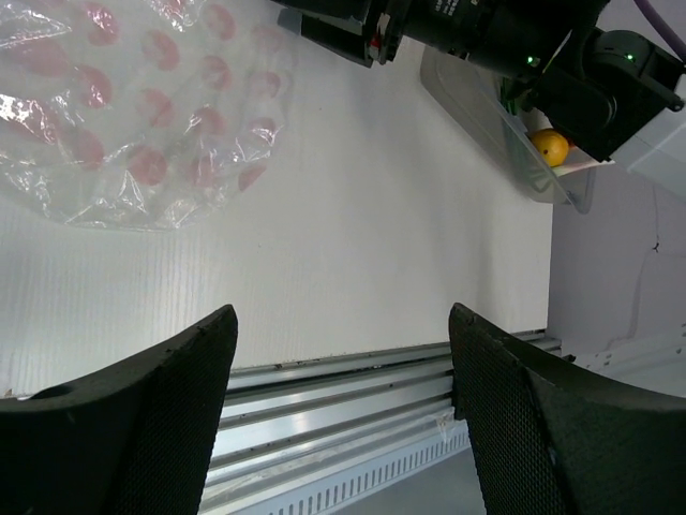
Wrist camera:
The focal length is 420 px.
- How do the surface at (180, 111) and the surface at (651, 267) compare, which is closer to the camera?
- That's the surface at (180, 111).
- Compare the depth of the bag seen at (130, 107) and the surface at (418, 132). Which is farther?
- It's the surface at (418, 132).
- Estimate, in the real 3D scene, the distance from the surface at (418, 132) to the bag seen at (130, 107). A rough figure will do.
- Roughly 32 centimetres.
